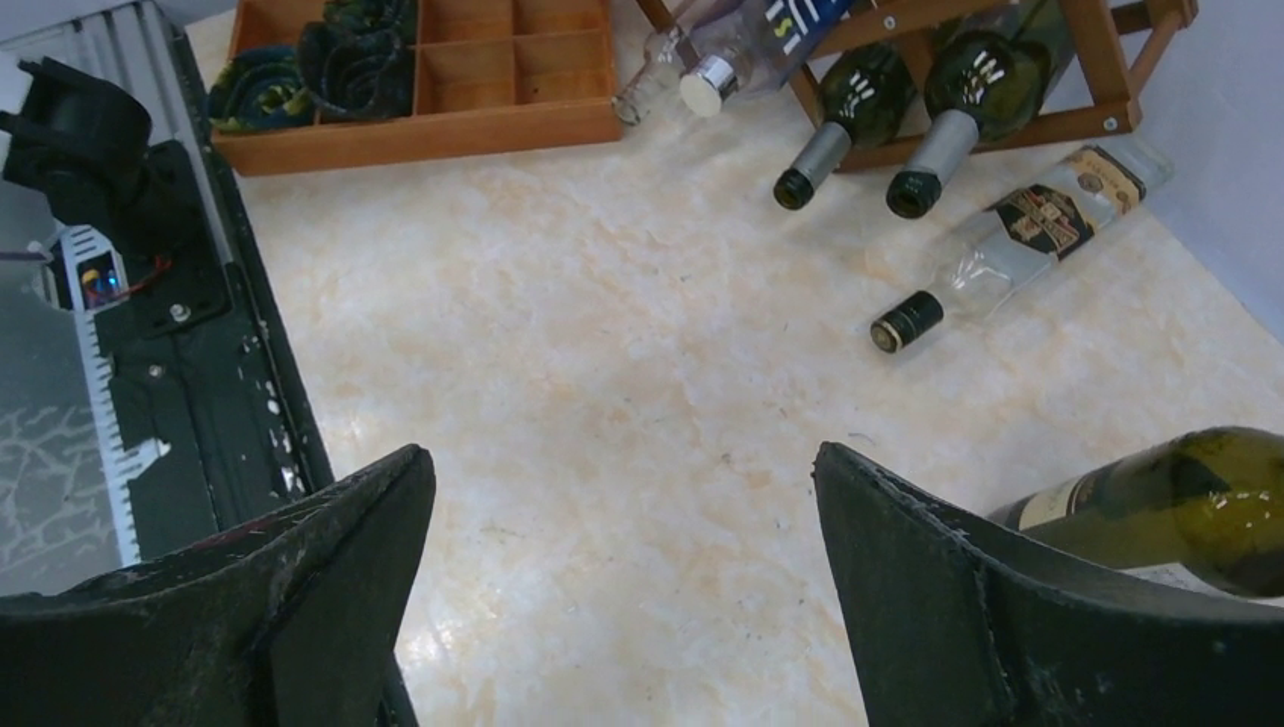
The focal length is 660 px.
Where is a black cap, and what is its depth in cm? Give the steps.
Position in the image: (907, 321)
Opposite edges: (875, 343), (937, 301)
Size in pixels = √((937 - 875)² + (343 - 301)²) = 75 px
Physical size ≈ 5.4 cm
Depth = focal length × physical size / size in pixels = 660 × 5.4 / 75 = 47.5 cm
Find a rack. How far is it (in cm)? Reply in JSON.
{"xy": [1121, 82], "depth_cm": 39.1}
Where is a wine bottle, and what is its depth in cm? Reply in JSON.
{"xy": [1169, 515], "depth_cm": 28.6}
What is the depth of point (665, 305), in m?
0.533
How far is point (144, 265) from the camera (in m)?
0.537
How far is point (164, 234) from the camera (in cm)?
52.8
